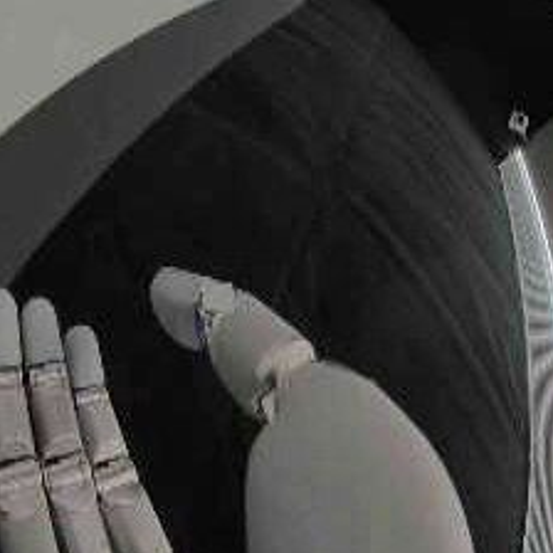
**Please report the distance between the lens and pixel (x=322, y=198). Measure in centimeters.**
99.3 cm

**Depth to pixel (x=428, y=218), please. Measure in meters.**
1.364 m

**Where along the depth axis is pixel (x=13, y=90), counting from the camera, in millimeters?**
120 mm

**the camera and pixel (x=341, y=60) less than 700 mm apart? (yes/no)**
no

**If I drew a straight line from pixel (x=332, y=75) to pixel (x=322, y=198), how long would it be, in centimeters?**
65.9 cm

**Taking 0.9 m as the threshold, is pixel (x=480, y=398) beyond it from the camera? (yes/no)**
yes

